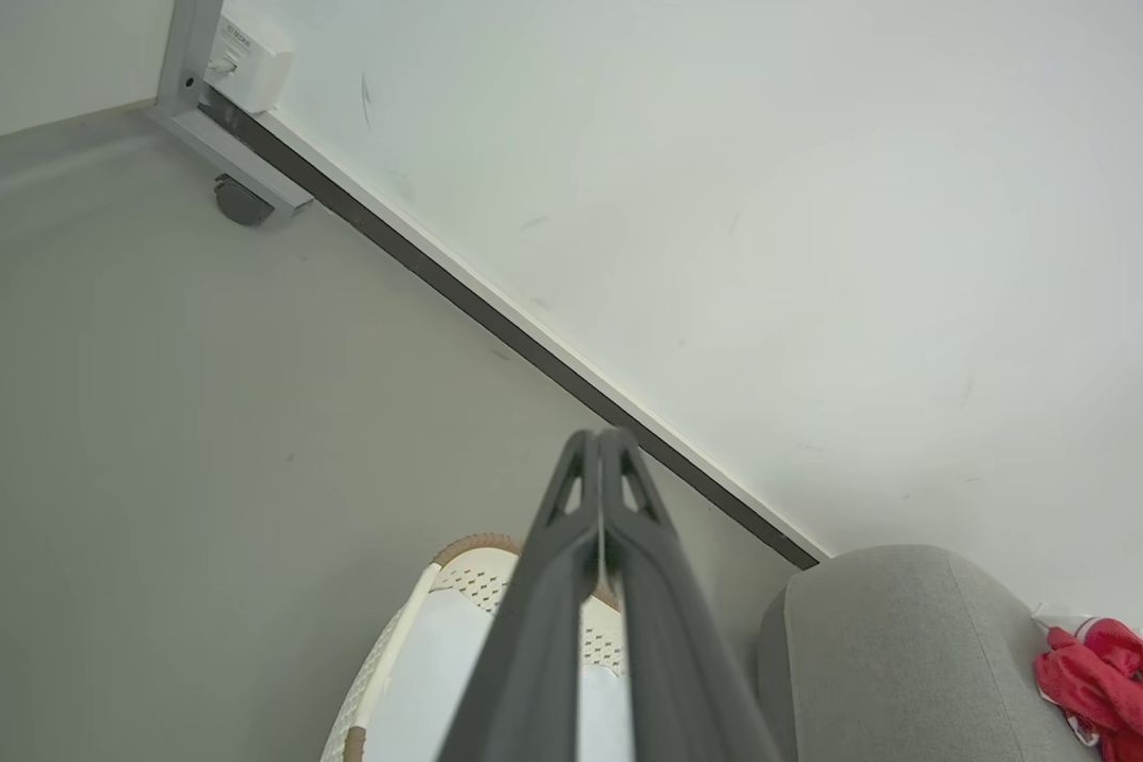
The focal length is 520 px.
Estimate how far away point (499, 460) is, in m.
0.698
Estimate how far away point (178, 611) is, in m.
0.396
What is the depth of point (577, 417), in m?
0.856
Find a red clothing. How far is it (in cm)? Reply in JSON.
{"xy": [1107, 678], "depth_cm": 46.4}
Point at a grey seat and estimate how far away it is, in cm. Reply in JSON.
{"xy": [900, 647], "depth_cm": 56.4}
